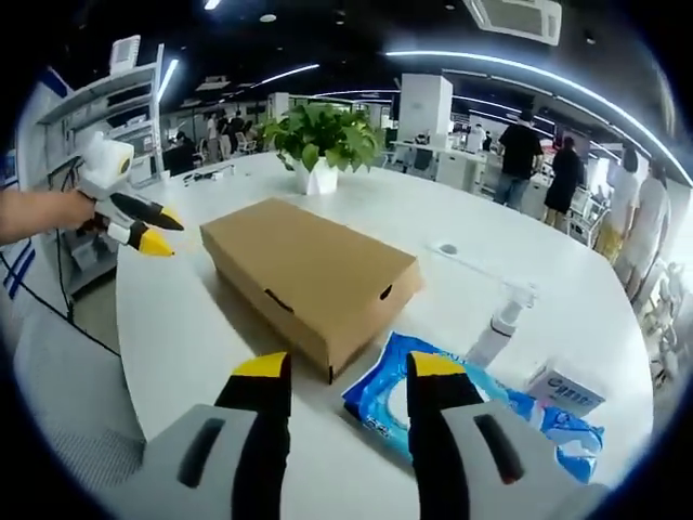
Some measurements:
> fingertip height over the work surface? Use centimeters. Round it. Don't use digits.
Twelve centimetres.
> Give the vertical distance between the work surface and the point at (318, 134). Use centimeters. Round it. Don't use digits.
Twenty centimetres.
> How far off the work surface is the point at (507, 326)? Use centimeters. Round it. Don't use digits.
Nine centimetres.
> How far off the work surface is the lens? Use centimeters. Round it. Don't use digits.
Twenty-four centimetres.
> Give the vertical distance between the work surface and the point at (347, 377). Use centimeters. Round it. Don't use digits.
Zero centimetres.
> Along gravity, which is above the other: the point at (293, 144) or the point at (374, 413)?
The point at (293, 144).
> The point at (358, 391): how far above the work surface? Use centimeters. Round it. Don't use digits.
Four centimetres.
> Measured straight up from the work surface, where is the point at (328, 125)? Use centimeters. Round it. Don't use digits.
Twenty-two centimetres.
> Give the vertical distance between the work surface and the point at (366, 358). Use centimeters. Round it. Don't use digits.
Zero centimetres.
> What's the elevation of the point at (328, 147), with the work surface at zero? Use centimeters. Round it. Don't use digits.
Sixteen centimetres.
